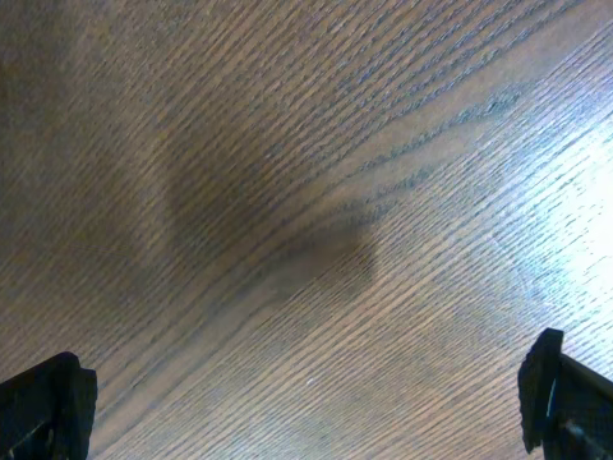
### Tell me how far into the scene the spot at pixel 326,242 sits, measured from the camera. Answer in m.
Its depth is about 0.143 meters.

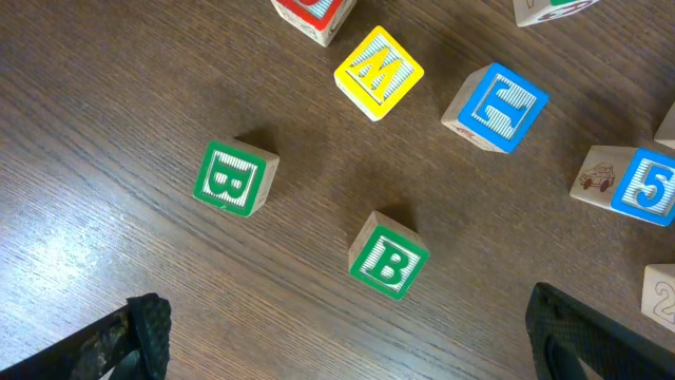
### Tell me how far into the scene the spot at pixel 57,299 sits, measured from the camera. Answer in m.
Its depth is about 0.213 meters.

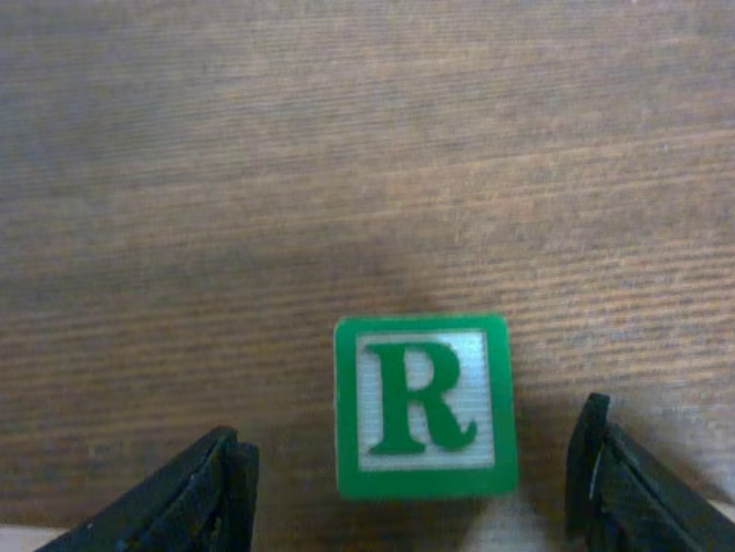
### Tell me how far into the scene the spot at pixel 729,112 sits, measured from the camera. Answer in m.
Its depth is about 0.126 meters.

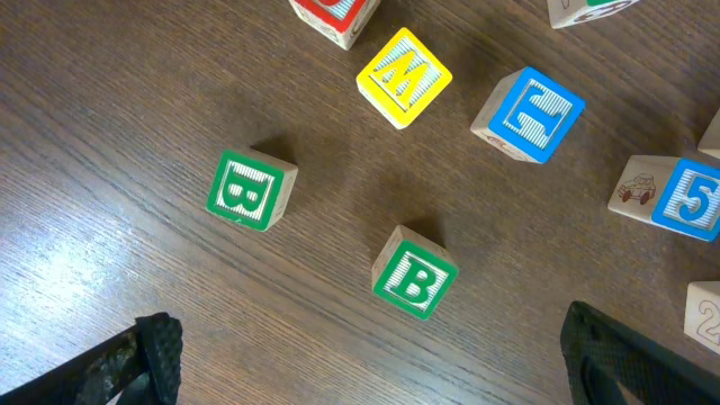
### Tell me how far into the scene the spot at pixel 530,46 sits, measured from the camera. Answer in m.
Its depth is about 0.178 meters.

